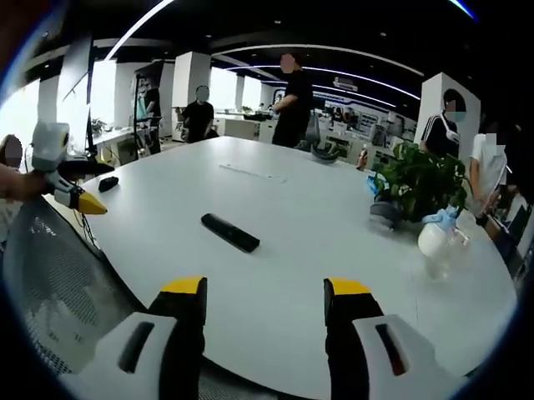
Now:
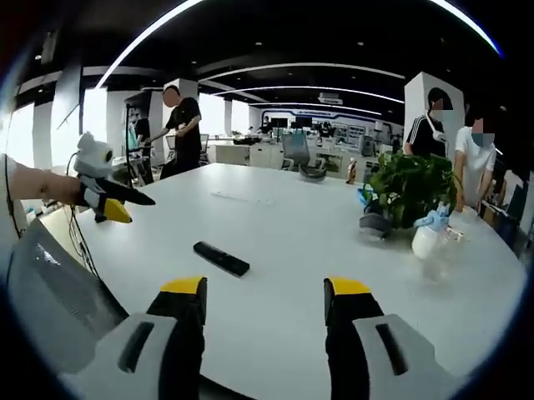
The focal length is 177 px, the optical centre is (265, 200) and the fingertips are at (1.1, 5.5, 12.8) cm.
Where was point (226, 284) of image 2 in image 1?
[234, 260]
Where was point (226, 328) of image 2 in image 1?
[232, 307]
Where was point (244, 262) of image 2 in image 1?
[254, 238]
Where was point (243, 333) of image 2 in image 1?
[250, 312]
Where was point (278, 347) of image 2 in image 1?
[284, 329]
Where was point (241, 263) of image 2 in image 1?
[251, 239]
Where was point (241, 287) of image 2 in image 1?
[250, 264]
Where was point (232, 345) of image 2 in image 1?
[238, 324]
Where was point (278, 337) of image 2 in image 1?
[284, 319]
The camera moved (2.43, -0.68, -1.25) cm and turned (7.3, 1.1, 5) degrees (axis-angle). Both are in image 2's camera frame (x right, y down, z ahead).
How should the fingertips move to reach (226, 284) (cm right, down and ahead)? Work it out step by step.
Same point in image 1: (234, 260)
Lens distortion: small
With the camera's turn undone = (234, 260) rotated by (-7.3, -1.1, -5) degrees = (235, 290)
Shift in x = 235 - 226 = 9 px, too small to triangulate
Depth ≈ 31.5 cm
Right of the camera ≈ -7.7 cm
Down from the camera ≈ 16.6 cm
Offset = (right, down, depth) - fingertips = (-7.7, 16.6, 31.5) - (1.1, 5.5, 12.8) = (-8.8, 11.1, 18.7) cm
Between the fingers? no
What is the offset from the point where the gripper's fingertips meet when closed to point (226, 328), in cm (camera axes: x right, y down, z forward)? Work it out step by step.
Same point in image 1: (232, 307)
Lens distortion: too large to triangulate
Depth ≈ 22.4 cm
Right of the camera ≈ -6.2 cm
Down from the camera ≈ 20.6 cm
Offset = (right, down, depth) - fingertips = (-6.2, 20.6, 22.4) - (1.1, 5.5, 12.8) = (-7.3, 15.1, 9.6) cm
Between the fingers? no
